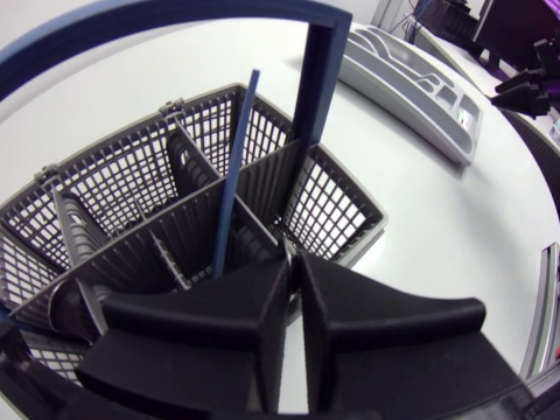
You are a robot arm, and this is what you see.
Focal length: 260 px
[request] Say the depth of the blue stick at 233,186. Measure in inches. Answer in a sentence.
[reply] The camera depth at the blue stick at 233,186 is 5.4 inches.
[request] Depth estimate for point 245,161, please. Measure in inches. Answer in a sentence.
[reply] Point 245,161 sits 9.3 inches from the camera.
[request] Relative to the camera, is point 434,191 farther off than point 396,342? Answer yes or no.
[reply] yes
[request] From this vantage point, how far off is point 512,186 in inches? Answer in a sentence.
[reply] The distance from the camera to point 512,186 is 15.1 inches.
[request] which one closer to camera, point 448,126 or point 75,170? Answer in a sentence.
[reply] Looking at point 448,126 and point 75,170, what sits nearer the lens is point 75,170.
